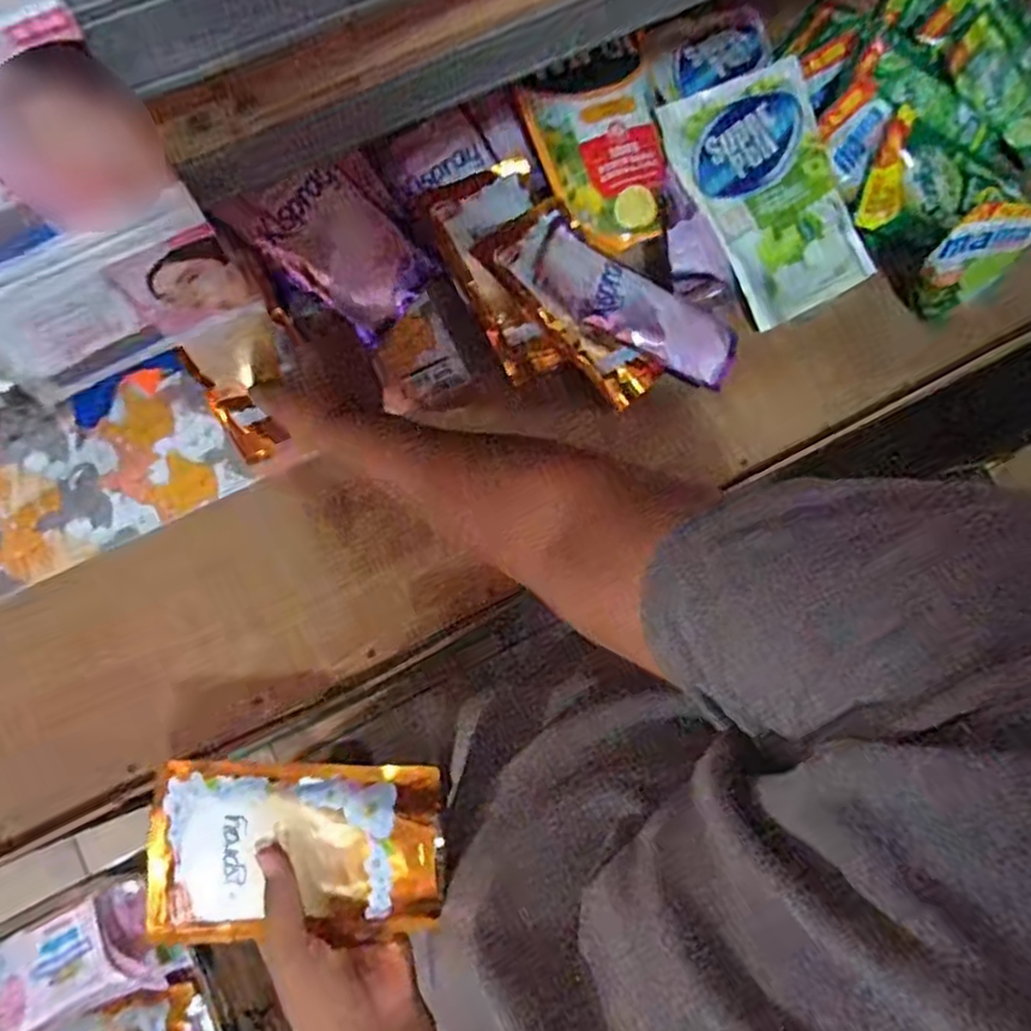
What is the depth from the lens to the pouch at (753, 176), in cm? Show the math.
Opposite edges: (721, 84), (812, 310)
Physical size across the line of sight ≈ 23.3 cm
Apparent size = √((812 − 721)² + (310 − 84)²) = 244 px
Focal length ≈ 710 px
Depth = focal length × physical size / apparent size = 710 × 23.3 / 244 = 67.8 cm
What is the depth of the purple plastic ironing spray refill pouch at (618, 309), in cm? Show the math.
Opposite edges: (518, 238), (725, 376)
Physical size across the line of sight ≈ 22.6 cm
Apparent size = √((725 − 518)² + (376 − 238)²) = 249 px
Depth = focal length × physical size / apparent size = 710 × 22.6 / 249 = 64.4 cm
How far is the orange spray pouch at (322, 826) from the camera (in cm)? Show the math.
Opposite edges: (145, 848), (443, 848)
Physical size across the line of sight ≈ 19.2 cm
Apparent size = 443 − 145 = 298 px
Depth = focal length × physical size / apparent size = 710 × 19.2 / 298 = 45.7 cm
